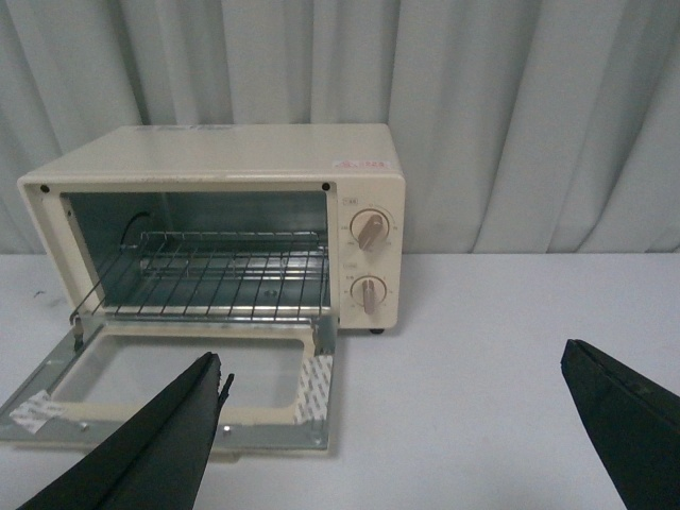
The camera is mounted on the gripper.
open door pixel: 182,408
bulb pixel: not visible
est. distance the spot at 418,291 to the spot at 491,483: 279 millimeters
